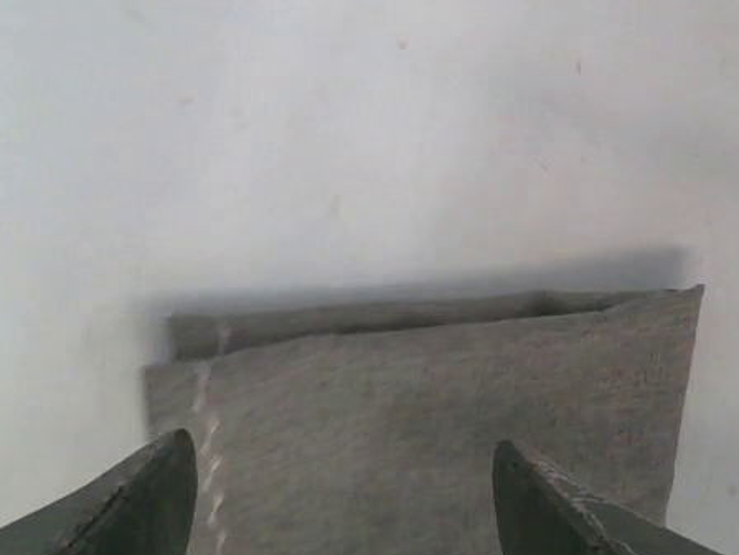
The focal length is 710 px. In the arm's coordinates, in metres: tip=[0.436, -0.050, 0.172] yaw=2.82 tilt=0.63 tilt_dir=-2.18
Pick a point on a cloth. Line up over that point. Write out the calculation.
Cloth: pixel (350, 407)
Where the gripper would land: (267, 309)
Offset right in the picture ~ 0.035 m
Offset up in the picture ~ -0.046 m
Picture right, in the arm's axes = (cos(yaw), sin(yaw)) = (cos(2.82), sin(2.82)) = (-0.949, 0.316)
Picture up, in the arm's axes = (-sin(yaw), cos(yaw)) = (-0.316, -0.949)
Move = offset right * picture right + offset up * picture up = 0.035 * (-0.949, 0.316) + (-0.046) * (-0.316, -0.949) = (-0.019, 0.055) m
Goal = tip + move = (0.436, -0.050) + (-0.019, 0.055) = (0.417, 0.005) m
Distance to move = sqrt((-0.019)**2 + 0.055**2) = 0.058 m
Lined up before moving (within 0.02 m)? 0.058 >= 0.02, so no
